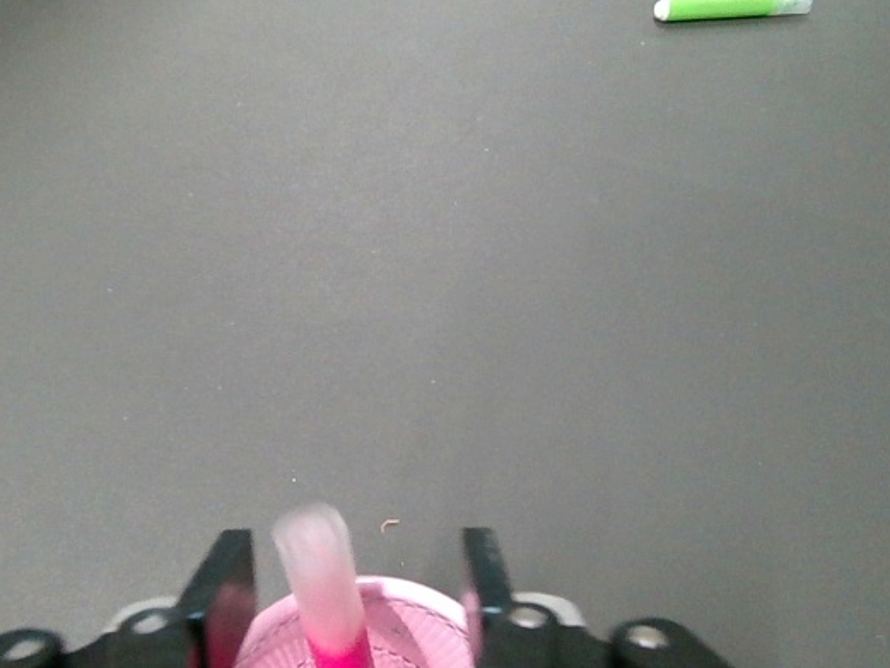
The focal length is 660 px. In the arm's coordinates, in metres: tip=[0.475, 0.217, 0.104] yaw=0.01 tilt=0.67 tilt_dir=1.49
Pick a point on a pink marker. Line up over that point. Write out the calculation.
Pink marker: at (330, 626)
Going straight down, the gripper lands at: (358, 592)
Offset right in the picture ≈ -0.006 m
Offset up in the picture ≈ -0.010 m
Picture right, in the arm's axes = (cos(yaw), sin(yaw)) = (cos(0.01), sin(0.01)) = (1.000, 0.010)
Picture up, in the arm's axes = (-sin(yaw), cos(yaw)) = (-0.010, 1.000)
Move = offset right × picture right + offset up × picture up = -0.006 × (1.000, 0.010) + (-0.010) × (-0.010, 1.000) = (-0.006, -0.010) m
Goal = tip + move = (0.475, 0.217) + (-0.006, -0.010) = (0.469, 0.207) m
Length of the move = √((-0.006)² + (-0.010)²) = 0.012 m
Lined up to begin with (within 0.02 m)? 0.012 < 0.02, so yes
